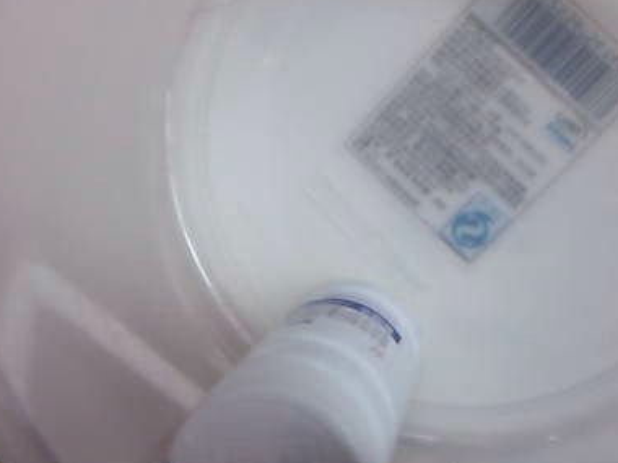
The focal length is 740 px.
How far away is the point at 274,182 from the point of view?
0.183m

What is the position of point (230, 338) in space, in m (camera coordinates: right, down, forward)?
(-0.020, 0.027, 0.194)

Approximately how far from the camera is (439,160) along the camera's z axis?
0.561 feet

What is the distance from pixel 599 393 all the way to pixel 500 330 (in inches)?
1.07

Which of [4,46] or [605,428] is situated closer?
[605,428]

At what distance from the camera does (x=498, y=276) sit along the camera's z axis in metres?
0.173

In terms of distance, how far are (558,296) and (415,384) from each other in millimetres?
41

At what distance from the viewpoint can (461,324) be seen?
177 mm

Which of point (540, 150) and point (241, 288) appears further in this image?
point (241, 288)

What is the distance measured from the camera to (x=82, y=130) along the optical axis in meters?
0.194

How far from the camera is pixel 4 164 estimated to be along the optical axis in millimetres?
201

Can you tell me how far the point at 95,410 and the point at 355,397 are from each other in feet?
0.349

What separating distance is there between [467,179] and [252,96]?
0.183ft

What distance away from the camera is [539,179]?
0.545ft

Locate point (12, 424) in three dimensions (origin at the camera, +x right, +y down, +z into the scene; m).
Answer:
(-0.080, 0.052, 0.214)

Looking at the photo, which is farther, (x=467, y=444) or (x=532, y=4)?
(x=467, y=444)

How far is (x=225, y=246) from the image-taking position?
0.621ft
